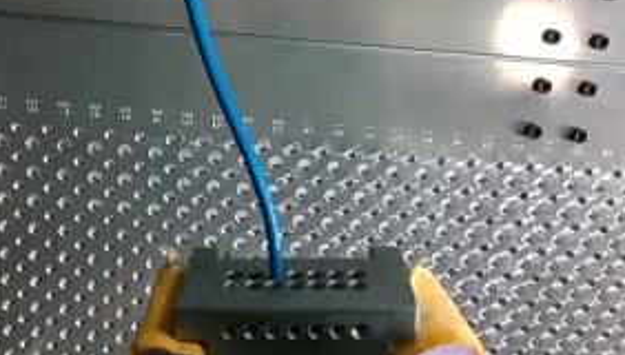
What distance is the spot at pixel [388, 225] from the camera at? Report lengths in inches. No need to be exact.
18
So how far away from us is the spot at pixel [173, 92] in this picture? Report lengths in inches. No need to be exact.
17
What's the camera depth reading for the spot at pixel [504, 176]? Report lengths in inches. No need to be exact.
18
distance camera the spot at pixel [364, 149]
Report lengths in inches. No need to be exact.
18
distance from camera to the spot at pixel [87, 254]? Report lengths in inches. No need to be exact.
18
How far is the spot at pixel [482, 331] away from the spot at pixel [364, 149]? Report lengths in inches. No need to be exact.
6
